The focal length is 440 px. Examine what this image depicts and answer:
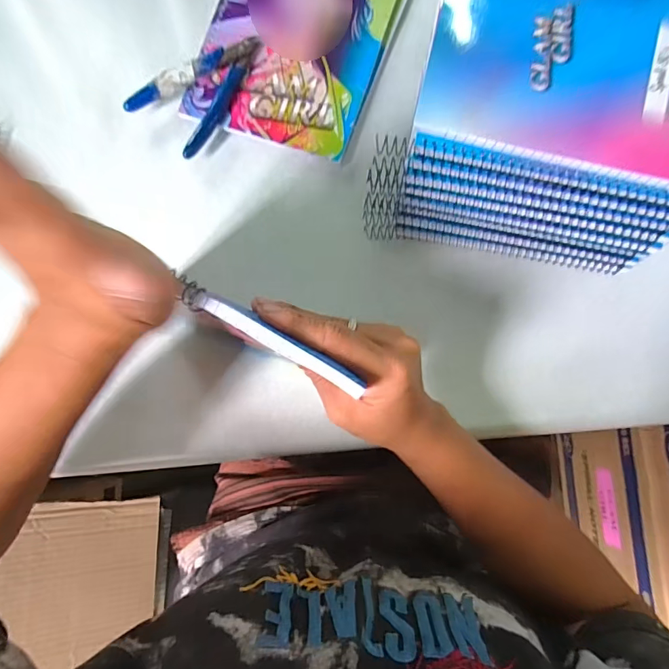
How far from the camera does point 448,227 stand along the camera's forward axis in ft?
1.175

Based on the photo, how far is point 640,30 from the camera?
0.302 m

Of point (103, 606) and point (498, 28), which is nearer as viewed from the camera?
point (498, 28)

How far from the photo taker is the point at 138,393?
0.361 m

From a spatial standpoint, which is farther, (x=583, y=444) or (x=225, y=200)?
(x=583, y=444)

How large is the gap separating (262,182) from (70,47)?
20.7 centimetres

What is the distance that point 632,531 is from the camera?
2.276ft

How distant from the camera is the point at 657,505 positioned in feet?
2.107

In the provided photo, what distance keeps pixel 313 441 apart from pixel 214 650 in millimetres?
170

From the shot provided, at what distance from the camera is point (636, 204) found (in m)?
0.296

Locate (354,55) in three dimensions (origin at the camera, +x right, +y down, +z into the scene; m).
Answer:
(0.018, -0.237, 0.405)

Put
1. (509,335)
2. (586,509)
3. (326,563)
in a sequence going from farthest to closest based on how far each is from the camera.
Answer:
(586,509) → (509,335) → (326,563)

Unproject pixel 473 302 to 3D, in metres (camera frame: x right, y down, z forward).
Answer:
(0.117, -0.025, 0.367)

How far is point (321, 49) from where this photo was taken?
40.6 centimetres

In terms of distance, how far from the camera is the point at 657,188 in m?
0.285

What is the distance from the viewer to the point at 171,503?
938 mm

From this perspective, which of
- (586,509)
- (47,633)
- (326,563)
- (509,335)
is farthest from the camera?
(586,509)

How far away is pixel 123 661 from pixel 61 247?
206 mm

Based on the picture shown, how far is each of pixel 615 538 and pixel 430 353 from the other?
0.668 meters

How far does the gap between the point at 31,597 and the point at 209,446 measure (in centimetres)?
32.6

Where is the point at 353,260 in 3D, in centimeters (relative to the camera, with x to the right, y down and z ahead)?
(1.7, -6.1, 38.5)

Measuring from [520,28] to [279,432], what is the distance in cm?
32.8
